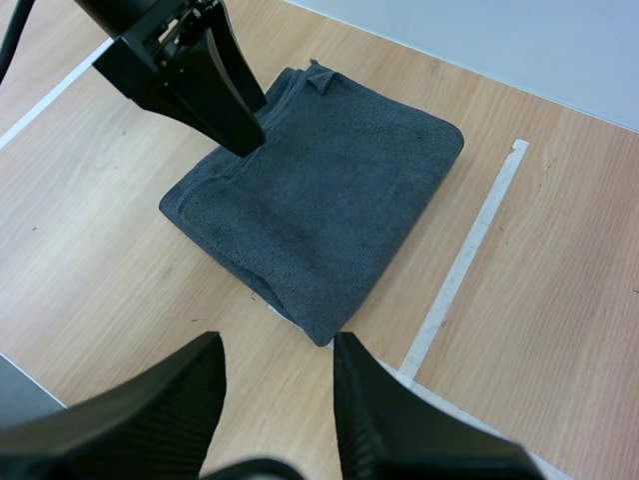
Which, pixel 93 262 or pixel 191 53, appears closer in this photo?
pixel 191 53

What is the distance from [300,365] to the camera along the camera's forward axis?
28.7 centimetres

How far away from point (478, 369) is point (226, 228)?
0.715 feet

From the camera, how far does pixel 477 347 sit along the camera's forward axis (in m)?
0.286

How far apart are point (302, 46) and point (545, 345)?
367 mm

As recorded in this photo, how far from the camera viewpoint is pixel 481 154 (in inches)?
13.77

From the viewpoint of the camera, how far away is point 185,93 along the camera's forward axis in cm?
20.1

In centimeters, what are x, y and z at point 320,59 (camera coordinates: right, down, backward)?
(-0.3, -19.4, -40.6)

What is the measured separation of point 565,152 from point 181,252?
13.82 inches

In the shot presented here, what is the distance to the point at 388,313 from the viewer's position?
0.982 feet

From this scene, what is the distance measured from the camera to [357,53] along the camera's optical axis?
15.97 inches

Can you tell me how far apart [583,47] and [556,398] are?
337mm

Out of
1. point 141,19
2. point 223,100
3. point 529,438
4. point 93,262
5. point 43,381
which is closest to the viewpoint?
point 141,19

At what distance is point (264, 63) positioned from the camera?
1.338ft

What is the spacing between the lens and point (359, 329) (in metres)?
0.296

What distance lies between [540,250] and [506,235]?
29 mm

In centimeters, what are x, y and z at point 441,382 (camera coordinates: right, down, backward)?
(8.5, 10.0, -27.8)

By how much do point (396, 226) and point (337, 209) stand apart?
0.167 ft

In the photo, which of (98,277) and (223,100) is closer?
(223,100)

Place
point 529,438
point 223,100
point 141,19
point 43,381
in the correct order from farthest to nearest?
point 43,381 → point 529,438 → point 223,100 → point 141,19

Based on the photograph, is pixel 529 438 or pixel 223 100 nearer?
pixel 223 100

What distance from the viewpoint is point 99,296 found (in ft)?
1.039

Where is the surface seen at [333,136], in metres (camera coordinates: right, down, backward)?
(0.009, -0.097, -0.351)
